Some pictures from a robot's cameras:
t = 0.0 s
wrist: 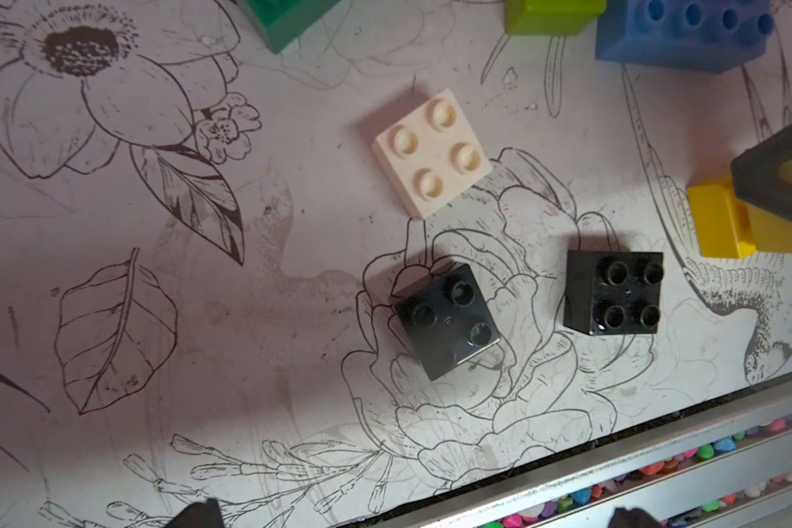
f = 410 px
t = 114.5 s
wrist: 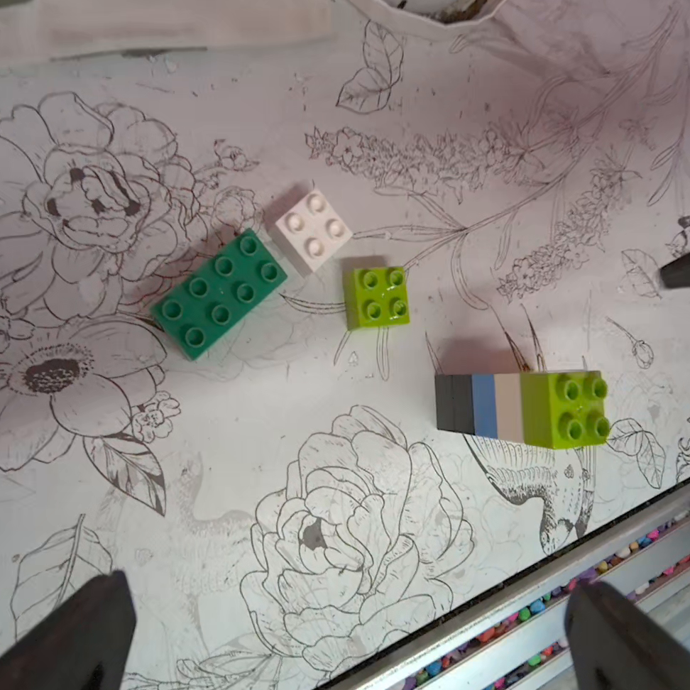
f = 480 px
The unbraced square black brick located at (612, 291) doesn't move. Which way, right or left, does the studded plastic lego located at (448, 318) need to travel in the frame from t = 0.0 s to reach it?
Right

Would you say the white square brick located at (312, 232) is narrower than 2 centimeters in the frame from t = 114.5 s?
No

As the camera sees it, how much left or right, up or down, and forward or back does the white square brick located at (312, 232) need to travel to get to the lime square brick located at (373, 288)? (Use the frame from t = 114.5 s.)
3 centimeters right, 3 centimeters down and 1 centimeter forward

